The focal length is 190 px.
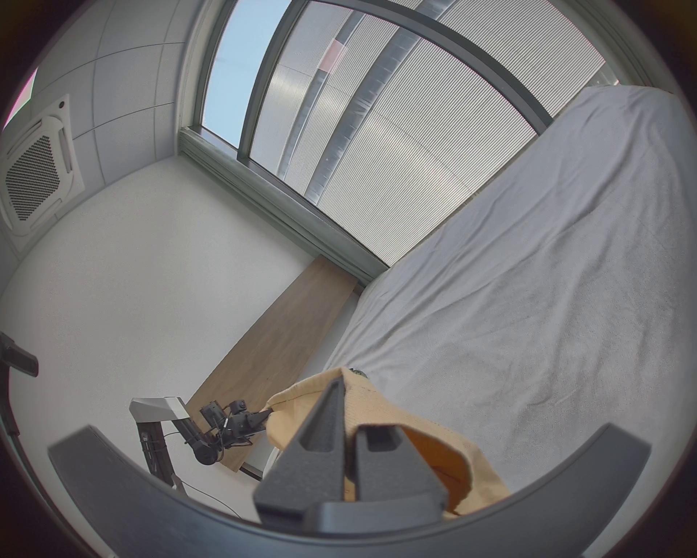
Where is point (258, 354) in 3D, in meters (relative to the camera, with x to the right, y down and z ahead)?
(-0.501, 0.415, 0.952)

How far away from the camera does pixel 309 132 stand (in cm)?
108.1

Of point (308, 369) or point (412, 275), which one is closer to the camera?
point (412, 275)

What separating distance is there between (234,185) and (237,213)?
250 mm

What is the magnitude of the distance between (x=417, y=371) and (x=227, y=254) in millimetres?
1371

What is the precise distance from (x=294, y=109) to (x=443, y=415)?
5.557 ft

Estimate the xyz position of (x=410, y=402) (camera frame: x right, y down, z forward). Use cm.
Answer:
(14.3, 28.1, 37.2)

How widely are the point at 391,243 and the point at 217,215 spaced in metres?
1.42

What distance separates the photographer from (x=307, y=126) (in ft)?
3.47

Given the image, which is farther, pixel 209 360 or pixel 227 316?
pixel 227 316

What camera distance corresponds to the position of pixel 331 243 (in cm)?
138.8

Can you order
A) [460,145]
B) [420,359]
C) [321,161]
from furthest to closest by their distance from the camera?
[321,161] → [460,145] → [420,359]

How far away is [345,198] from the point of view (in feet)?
4.22

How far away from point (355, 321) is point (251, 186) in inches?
51.53

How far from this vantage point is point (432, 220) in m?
1.11

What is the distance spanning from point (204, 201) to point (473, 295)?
195.0cm

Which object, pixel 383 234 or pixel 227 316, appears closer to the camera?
pixel 227 316

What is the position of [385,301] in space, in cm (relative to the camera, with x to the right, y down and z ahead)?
(19.6, 11.4, 96.8)

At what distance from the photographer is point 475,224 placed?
64.6cm

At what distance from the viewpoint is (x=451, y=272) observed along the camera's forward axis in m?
0.60

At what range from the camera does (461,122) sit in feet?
2.35

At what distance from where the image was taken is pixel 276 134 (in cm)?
117.2

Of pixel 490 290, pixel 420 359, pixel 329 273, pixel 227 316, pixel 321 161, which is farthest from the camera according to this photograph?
pixel 329 273
